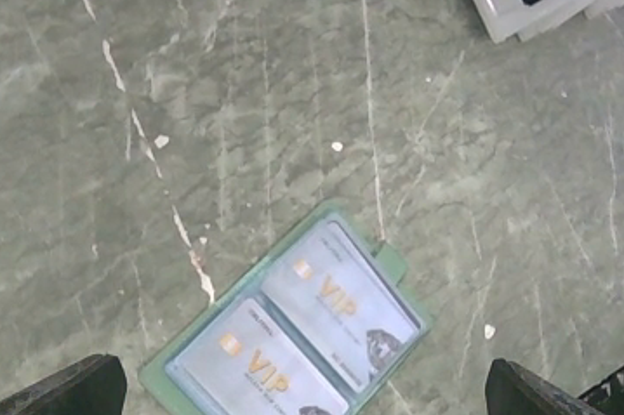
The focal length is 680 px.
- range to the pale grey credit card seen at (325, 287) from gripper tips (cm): 24.5
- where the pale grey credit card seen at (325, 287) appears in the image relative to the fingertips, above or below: above
